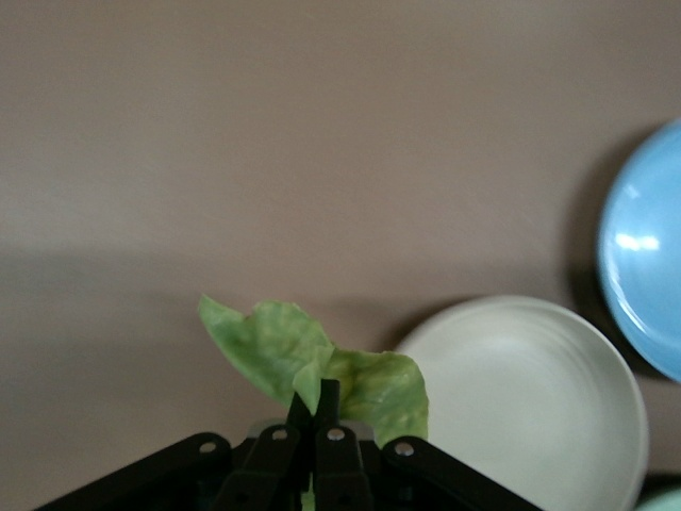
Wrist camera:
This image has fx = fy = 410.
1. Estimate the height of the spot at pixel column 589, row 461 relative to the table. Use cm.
roughly 1.6 cm
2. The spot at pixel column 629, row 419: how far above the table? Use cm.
roughly 2.4 cm
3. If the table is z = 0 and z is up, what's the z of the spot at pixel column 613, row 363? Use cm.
roughly 2.8 cm
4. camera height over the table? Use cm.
roughly 28.9 cm
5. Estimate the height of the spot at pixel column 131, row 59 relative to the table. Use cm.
roughly 0.0 cm
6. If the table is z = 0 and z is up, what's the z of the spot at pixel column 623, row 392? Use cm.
roughly 2.6 cm
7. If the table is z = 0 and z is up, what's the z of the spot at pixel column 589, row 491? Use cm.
roughly 1.9 cm
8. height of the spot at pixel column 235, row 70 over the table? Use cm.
roughly 0.0 cm
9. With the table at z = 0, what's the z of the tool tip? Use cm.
roughly 12.6 cm
